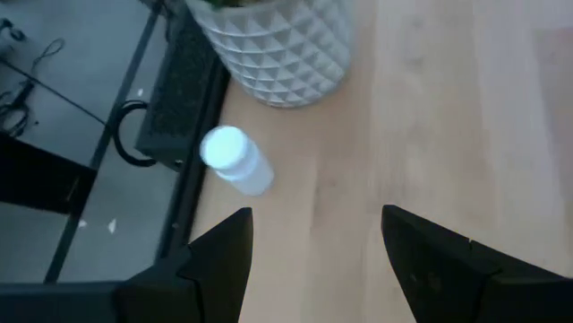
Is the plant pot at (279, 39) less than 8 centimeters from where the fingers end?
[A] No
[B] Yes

[A] No

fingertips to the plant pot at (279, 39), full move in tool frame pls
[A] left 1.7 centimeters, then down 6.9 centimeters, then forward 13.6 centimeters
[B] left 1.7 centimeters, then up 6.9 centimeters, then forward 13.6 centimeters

[B] left 1.7 centimeters, then up 6.9 centimeters, then forward 13.6 centimeters

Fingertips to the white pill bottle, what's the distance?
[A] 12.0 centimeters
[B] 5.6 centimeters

[A] 12.0 centimeters

